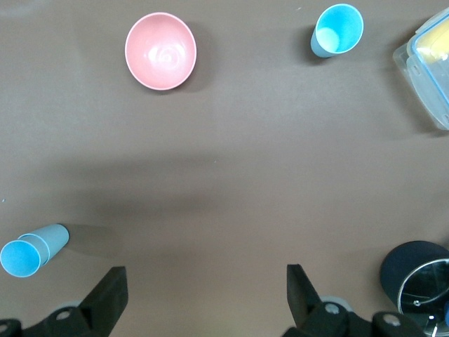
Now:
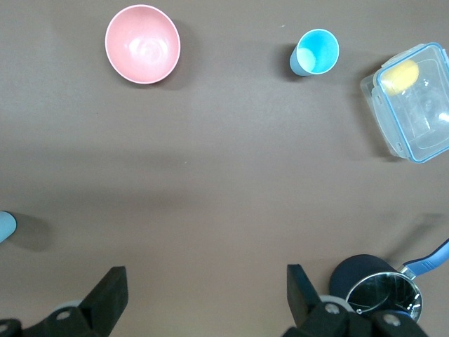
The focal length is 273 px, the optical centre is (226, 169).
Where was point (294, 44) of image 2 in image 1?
[313, 25]
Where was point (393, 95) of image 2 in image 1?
[432, 62]
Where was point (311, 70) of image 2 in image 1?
[334, 50]
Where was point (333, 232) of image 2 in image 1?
[378, 218]
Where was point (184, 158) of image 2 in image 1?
[213, 157]
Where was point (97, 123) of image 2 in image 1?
[128, 134]
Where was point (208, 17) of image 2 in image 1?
[220, 13]
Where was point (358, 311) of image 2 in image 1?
[414, 303]
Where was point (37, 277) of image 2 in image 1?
[92, 282]
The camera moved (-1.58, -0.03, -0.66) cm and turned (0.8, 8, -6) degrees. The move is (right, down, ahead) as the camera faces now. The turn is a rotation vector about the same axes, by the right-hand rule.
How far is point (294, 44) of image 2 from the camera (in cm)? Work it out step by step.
In image 1: (313, 25)
Lens distortion: small
Without the rotation = (313, 25) rotated by (-0.8, -8, 6) degrees = (286, 42)
Parallax in x = 286 − 294 = -8 px, too small to triangulate
Depth ≈ 54.6 cm
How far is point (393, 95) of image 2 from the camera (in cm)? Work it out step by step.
In image 1: (432, 62)
Lens distortion: small
Without the rotation = (432, 62) rotated by (-0.8, -8, 6) degrees = (385, 94)
Parallax in x = 385 − 393 = -8 px, too small to triangulate
Depth ≈ 50.5 cm
